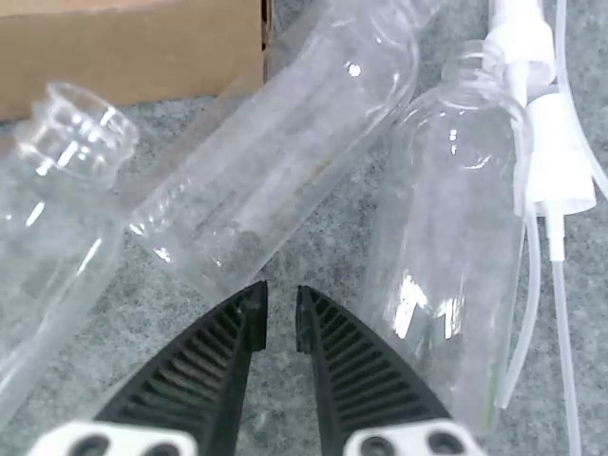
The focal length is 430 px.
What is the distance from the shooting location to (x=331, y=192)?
14.8 centimetres

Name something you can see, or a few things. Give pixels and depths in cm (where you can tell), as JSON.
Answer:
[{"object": "open-necked bottle", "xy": [57, 190]}, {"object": "slanted bottle", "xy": [286, 161], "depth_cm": 14.9}]

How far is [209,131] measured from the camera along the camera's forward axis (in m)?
0.150

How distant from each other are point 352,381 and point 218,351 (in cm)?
3.1

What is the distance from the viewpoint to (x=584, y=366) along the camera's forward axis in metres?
0.143

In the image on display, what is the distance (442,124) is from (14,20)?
0.420 ft

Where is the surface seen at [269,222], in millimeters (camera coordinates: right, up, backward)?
(-11, 1, -145)

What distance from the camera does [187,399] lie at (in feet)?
0.277

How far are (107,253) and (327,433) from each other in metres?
0.094

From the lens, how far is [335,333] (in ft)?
0.360

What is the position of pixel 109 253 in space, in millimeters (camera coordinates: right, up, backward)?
(-63, -9, -142)

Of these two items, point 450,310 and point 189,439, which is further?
point 450,310

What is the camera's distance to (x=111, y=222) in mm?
143

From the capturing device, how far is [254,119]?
0.494ft

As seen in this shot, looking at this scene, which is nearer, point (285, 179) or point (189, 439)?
point (189, 439)

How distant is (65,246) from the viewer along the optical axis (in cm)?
13.9

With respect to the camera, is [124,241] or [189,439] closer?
[189,439]

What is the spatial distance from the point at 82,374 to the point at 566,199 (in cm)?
16.8
